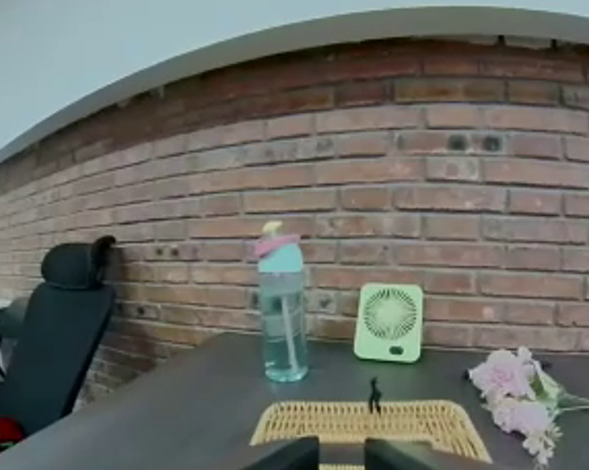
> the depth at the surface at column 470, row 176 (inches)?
23.0
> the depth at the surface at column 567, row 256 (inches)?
19.7
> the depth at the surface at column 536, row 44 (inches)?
20.3
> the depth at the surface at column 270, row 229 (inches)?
20.3
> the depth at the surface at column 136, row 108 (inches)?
36.9
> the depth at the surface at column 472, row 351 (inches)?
22.2
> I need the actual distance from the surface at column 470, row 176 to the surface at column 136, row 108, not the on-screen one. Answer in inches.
37.8
